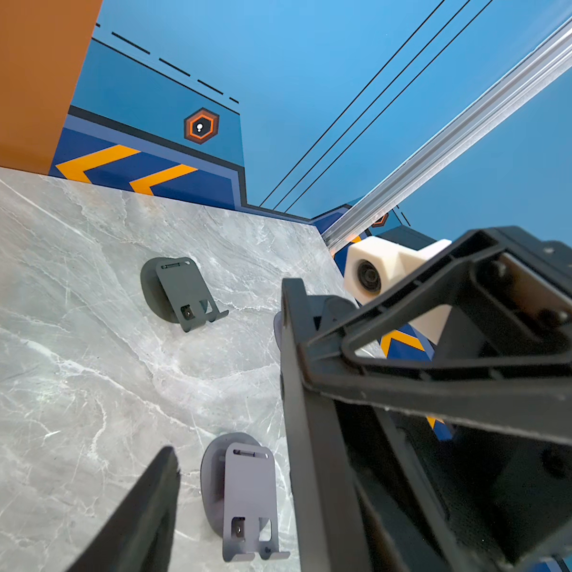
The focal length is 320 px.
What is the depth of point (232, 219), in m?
0.519
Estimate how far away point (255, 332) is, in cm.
42.0
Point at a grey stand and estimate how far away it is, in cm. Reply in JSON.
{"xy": [238, 463], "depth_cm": 29.0}
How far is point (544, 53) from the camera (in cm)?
48.8
